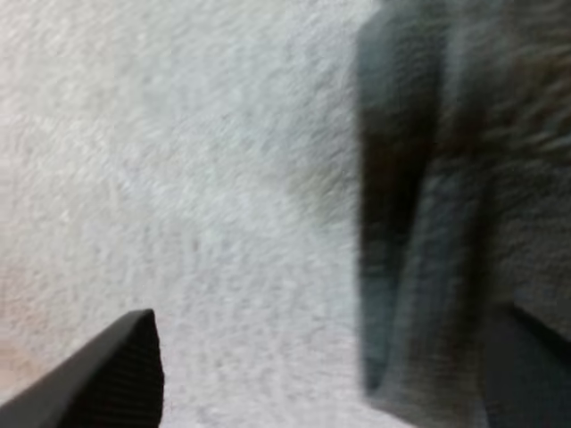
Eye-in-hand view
So how far away from us is the spot at 529,391 in this picture? Use centimetres. About 10.7 centimeters from the camera.
Looking at this photo, would you say the spot at 75,414 is nearer to the camera than the spot at 521,415? True or false? True.
Looking at this photo, what's the depth of the spot at 542,358? Use centimetres. The depth is 10.2 centimeters.
Compute the depth of the spot at 128,350 in camera coordinates. Use centimetres. Its depth is about 7.4 centimeters.
Please determine how far apart the spot at 130,352 and the spot at 104,391 are. Use centimetres. It comes to 0.8 centimeters.
